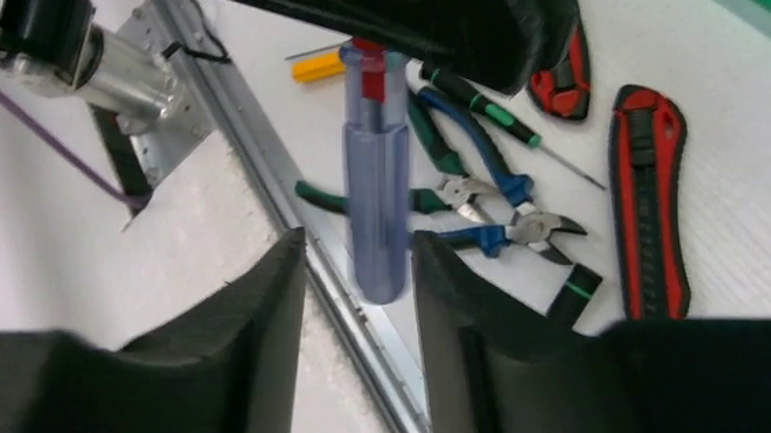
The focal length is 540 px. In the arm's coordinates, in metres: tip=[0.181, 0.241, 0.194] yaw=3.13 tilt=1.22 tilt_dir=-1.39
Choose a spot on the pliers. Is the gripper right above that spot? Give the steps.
Pliers: pixel (532, 227)
Spot straight below the gripper: (520, 294)
Gap right in the image ≈ 0.014 m
Gap up in the image ≈ 0.036 m
Image right, in the arm's axes = (cos(yaw), sin(yaw)) = (cos(3.13), sin(3.13)) = (-1.000, 0.012)
Image up, in the arm's axes = (-sin(yaw), cos(yaw)) = (-0.012, -1.000)
Move = gap right · image right + gap up · image up = 0.014 · (-1.000, 0.012) + 0.036 · (-0.012, -1.000) = (-0.014, -0.036) m
New position = tip + move = (0.181, 0.241) + (-0.014, -0.036) = (0.167, 0.205) m
Distance to move = √((-0.014)² + (-0.036)²) = 0.039 m
Lined up (within 0.02 m)? 0.039 ≥ 0.02, so no
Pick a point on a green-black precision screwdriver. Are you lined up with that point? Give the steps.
Green-black precision screwdriver: pixel (475, 101)
Spot straight below the gripper: (520, 294)
Gap right in the image ≈ -0.014 m
Gap up in the image ≈ 0.124 m
Image right, in the arm's axes = (cos(yaw), sin(yaw)) = (cos(3.13), sin(3.13)) = (-1.000, 0.012)
Image up, in the arm's axes = (-sin(yaw), cos(yaw)) = (-0.012, -1.000)
Move = gap right · image right + gap up · image up = -0.014 · (-1.000, 0.012) + 0.124 · (-0.012, -1.000) = (0.013, -0.124) m
New position = tip + move = (0.181, 0.241) + (0.013, -0.124) = (0.194, 0.117) m
Distance to move = √(0.013² + (-0.124)²) = 0.125 m
Lined up (within 0.02 m)? 0.125 ≥ 0.02, so no
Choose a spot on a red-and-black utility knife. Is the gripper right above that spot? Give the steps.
Red-and-black utility knife: pixel (648, 131)
Spot straight below the gripper: (520, 294)
Gap right in the image ≈ 0.082 m
Gap up in the image ≈ 0.082 m
Image right, in the arm's axes = (cos(yaw), sin(yaw)) = (cos(3.13), sin(3.13)) = (-1.000, 0.012)
Image up, in the arm's axes = (-sin(yaw), cos(yaw)) = (-0.012, -1.000)
Move = gap right · image right + gap up · image up = 0.082 · (-1.000, 0.012) + 0.082 · (-0.012, -1.000) = (-0.083, -0.081) m
New position = tip + move = (0.181, 0.241) + (-0.083, -0.081) = (0.098, 0.160) m
Distance to move = √((-0.083)² + (-0.081)²) = 0.116 m
Lined up (within 0.02 m)? 0.116 ≥ 0.02, so no
